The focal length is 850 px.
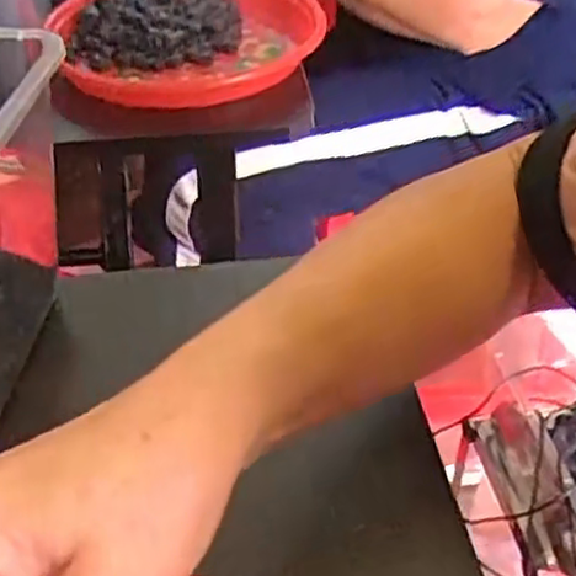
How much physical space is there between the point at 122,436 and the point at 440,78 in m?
0.802

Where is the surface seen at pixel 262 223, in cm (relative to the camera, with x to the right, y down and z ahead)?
(-3.2, -7.7, 102.0)

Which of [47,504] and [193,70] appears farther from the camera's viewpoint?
[193,70]

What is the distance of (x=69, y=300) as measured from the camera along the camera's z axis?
0.463m

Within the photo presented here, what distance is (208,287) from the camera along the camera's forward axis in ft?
1.685

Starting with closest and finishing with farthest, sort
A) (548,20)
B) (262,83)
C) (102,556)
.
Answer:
(102,556) → (262,83) → (548,20)

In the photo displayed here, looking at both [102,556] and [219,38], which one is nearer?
[102,556]

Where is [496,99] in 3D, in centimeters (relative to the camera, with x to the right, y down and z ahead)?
(23.3, -21.3, 99.0)

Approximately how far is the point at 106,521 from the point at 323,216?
2.838 feet

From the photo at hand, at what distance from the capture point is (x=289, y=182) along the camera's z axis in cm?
99.8

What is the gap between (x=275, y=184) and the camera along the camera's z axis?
98.8 cm

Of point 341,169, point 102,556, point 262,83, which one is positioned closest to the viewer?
point 102,556

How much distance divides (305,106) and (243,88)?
9.1cm

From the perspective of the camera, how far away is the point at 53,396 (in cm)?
44.0

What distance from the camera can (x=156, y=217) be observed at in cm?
104.5

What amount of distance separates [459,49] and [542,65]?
0.107m

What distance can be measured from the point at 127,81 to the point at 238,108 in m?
0.094

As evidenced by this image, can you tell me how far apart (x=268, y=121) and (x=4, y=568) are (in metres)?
0.584

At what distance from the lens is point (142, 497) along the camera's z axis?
0.711 feet

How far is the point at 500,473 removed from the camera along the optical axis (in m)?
1.011

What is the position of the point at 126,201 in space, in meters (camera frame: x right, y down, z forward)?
(-0.145, -0.077, 0.746)

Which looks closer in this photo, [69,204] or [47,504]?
[47,504]

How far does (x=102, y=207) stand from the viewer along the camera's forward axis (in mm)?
740
